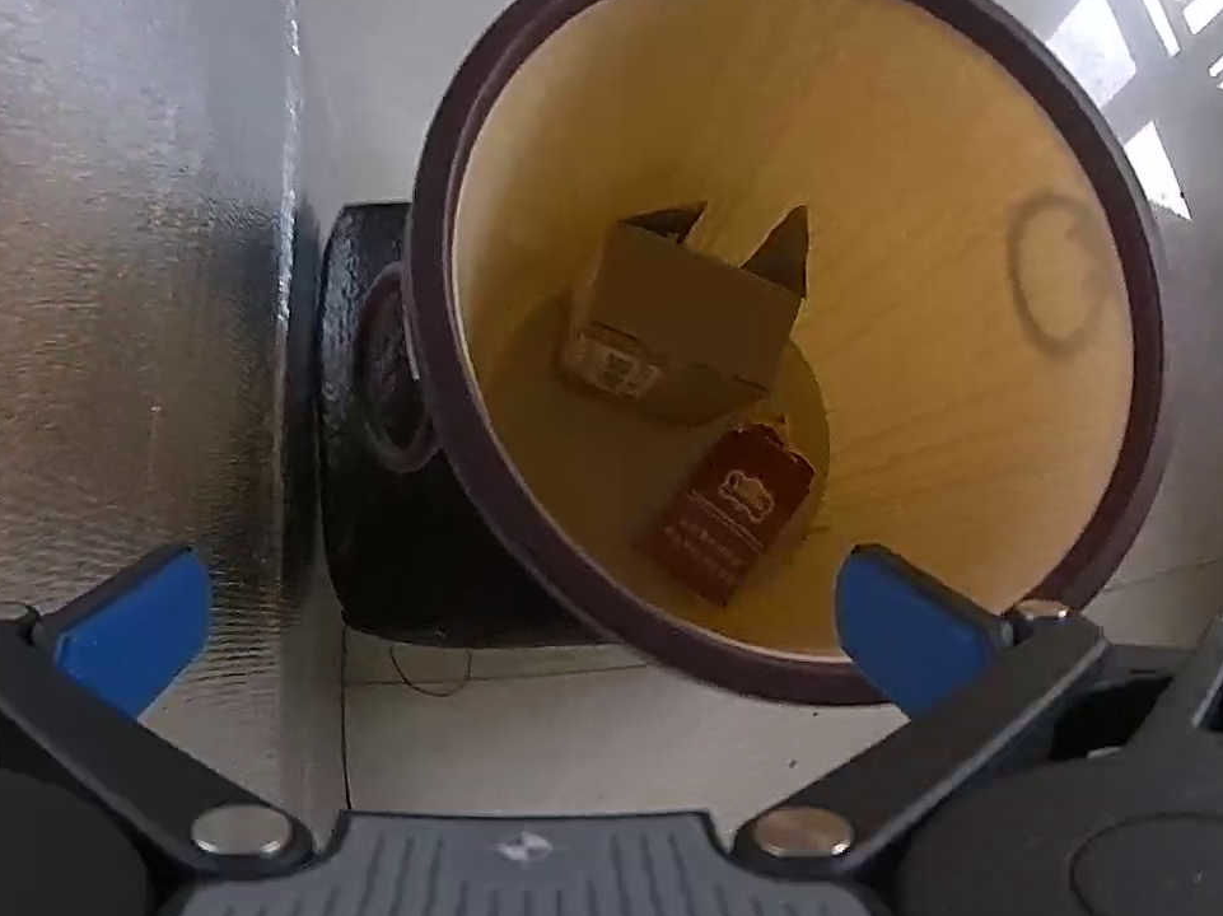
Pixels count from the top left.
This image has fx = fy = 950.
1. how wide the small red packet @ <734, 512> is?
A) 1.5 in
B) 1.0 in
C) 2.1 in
C)
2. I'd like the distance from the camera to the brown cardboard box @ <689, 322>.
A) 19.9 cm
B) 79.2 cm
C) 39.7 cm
C)
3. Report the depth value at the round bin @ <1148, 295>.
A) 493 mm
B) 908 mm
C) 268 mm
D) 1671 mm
C)
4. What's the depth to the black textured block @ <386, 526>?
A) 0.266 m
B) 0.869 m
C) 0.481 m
C)
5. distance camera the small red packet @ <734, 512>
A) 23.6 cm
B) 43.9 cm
B)
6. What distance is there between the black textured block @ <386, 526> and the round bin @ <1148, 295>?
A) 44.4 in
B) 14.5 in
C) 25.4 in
B)
